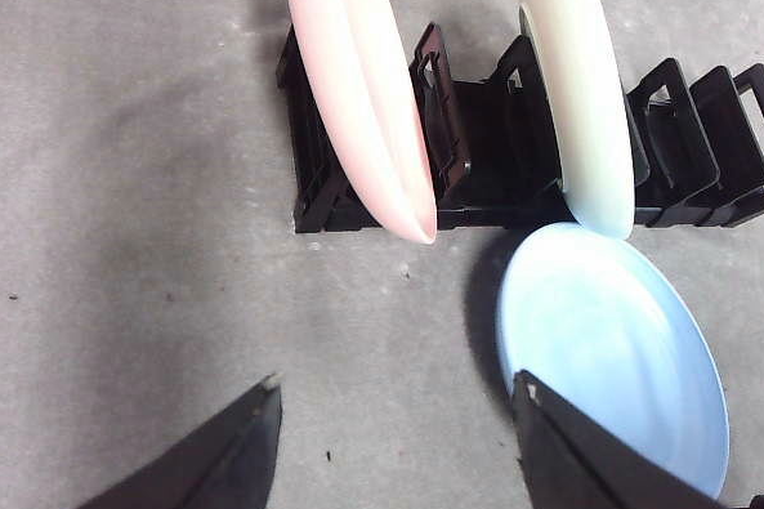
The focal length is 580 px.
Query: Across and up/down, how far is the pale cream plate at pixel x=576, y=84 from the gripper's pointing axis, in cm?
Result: right: 8.7cm, up: 4.6cm
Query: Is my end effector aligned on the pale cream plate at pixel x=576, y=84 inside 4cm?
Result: nope
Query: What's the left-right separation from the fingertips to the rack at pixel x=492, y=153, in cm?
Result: right: 6.7cm
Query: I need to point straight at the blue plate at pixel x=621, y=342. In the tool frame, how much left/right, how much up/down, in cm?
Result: right: 16.1cm, down: 14.2cm
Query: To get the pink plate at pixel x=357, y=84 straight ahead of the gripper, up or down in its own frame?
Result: up
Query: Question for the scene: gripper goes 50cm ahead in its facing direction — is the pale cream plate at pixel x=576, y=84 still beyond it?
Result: nope
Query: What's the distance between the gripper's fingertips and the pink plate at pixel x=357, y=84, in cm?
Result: 15.1cm
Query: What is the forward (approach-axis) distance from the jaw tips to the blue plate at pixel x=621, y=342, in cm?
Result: 27.3cm
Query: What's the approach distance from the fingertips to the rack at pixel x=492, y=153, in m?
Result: 0.317m
